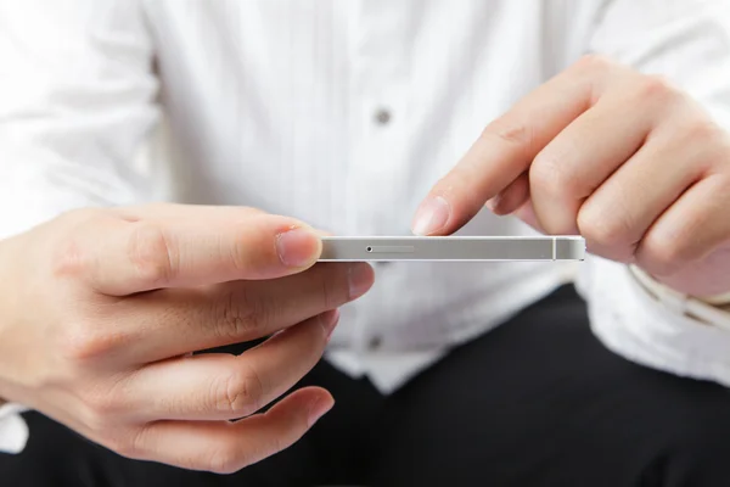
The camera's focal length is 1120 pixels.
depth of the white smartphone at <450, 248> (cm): 35.4
